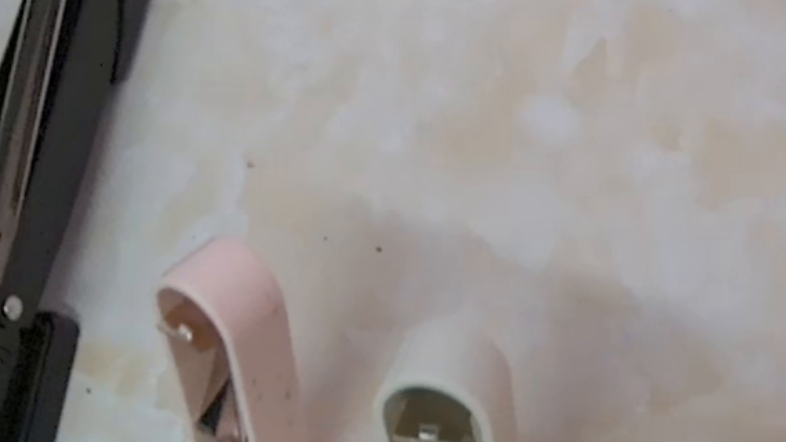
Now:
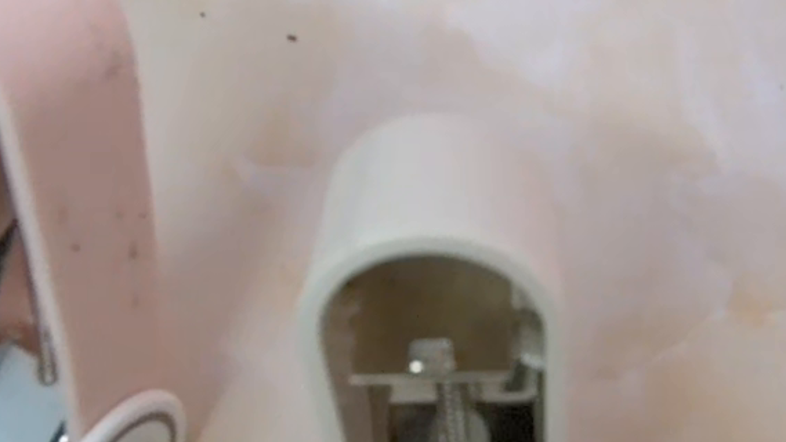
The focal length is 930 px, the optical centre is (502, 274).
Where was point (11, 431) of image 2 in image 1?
out of view
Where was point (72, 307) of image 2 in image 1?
[258, 427]
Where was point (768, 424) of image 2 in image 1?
out of view
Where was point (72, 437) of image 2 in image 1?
out of view
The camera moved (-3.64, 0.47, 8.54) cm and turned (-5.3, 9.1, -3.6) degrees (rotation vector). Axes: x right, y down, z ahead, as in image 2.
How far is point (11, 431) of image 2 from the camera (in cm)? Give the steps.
Match in image 1: out of view, so can't triangulate
Depth by eye ≈ 11.7 cm
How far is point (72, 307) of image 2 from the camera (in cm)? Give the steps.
Match in image 1: (258, 427)
Lens distortion: small, but non-square pixels can throw off triangulation
Depth by eye ≈ 9.8 cm
